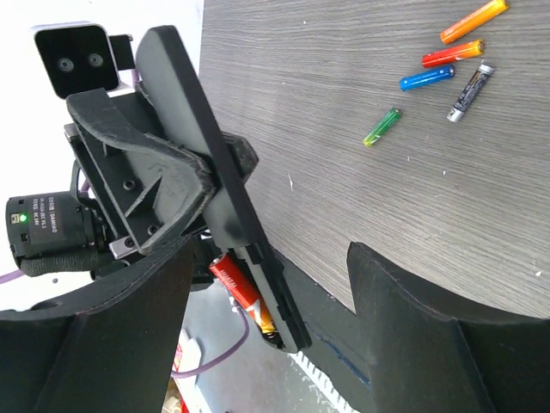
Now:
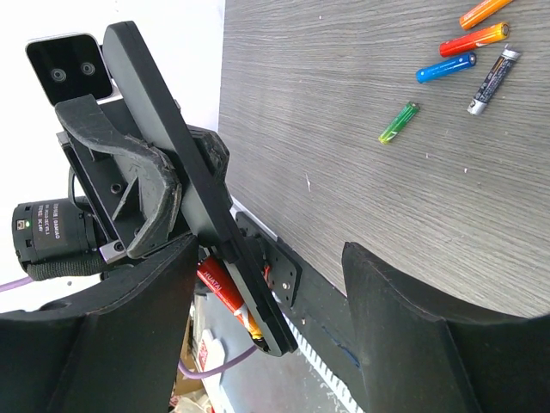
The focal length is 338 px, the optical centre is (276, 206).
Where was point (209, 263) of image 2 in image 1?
[225, 263]
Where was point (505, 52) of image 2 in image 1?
[481, 67]
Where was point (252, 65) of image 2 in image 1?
[232, 65]
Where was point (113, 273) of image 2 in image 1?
[105, 272]
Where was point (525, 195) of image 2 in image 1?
[497, 196]
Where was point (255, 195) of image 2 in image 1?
hidden
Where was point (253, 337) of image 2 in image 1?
[263, 333]
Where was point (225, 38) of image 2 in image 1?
[204, 36]
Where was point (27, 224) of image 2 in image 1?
moved
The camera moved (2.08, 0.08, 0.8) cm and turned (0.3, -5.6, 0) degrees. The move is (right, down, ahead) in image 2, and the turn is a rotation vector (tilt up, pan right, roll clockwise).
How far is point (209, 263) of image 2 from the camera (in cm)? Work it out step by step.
Same point in image 1: (225, 263)
Lens distortion: small
Without the rotation = (225, 263) rotated by (-0.3, 5.6, 0) degrees = (258, 264)
Disparity in x = 258 - 209 = 49 px
Pixels from centre = 258 - 276 = -18 px
Depth = (focal length × move right - pixels from centre × move ahead) / disparity = (338 × 2.08 - (-18) × 0.8) / 49 = (703.04 - (-14.4)) / 49 = 717.44 / 49 = 14.6 cm
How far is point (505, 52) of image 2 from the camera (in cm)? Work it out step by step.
Same point in image 1: (481, 67)
Lens distortion: small
Without the rotation = (481, 67) rotated by (-0.3, 5.6, 0) degrees = (529, 60)
Disparity in x = 529 - 505 = 24 px
Pixels from centre = 529 - 276 = 253 px
Depth = (focal length × move right - pixels from centre × move ahead) / disparity = (338 × 2.08 - 253 × 0.8) / 24 = (703.04 - 202.4) / 24 = 500.64 / 24 = 20.9 cm
